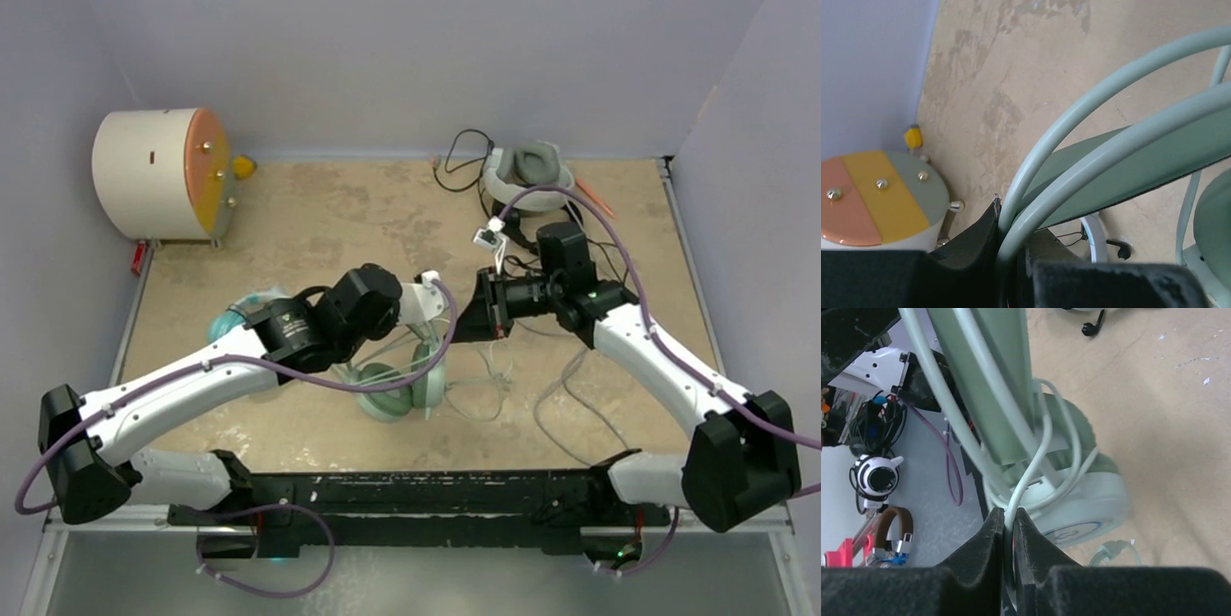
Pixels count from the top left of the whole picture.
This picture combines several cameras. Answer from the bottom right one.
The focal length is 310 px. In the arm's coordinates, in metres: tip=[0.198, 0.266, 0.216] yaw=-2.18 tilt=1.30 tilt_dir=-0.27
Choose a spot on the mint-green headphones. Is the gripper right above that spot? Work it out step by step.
Mint-green headphones: at (1074, 497)
Where the gripper would land: (1055, 517)
Error right in the picture ≈ 0.009 m
Error up in the picture ≈ 0.011 m
Picture right, in the arm's axes = (cos(yaw), sin(yaw)) = (cos(-2.18), sin(-2.18)) = (-0.572, -0.820)
Picture up, in the arm's axes = (-sin(yaw), cos(yaw)) = (0.820, -0.572)
Move = error right · picture right + error up · picture up = 0.009 · (-0.572, -0.820) + 0.011 · (0.820, -0.572) = (0.004, -0.014) m
New position = tip + move = (0.198, 0.266) + (0.004, -0.014) = (0.202, 0.252) m
Length of the move = √(0.004² + (-0.014)²) = 0.015 m
Lined up (within 0.02 m)? 0.015 < 0.02, so yes
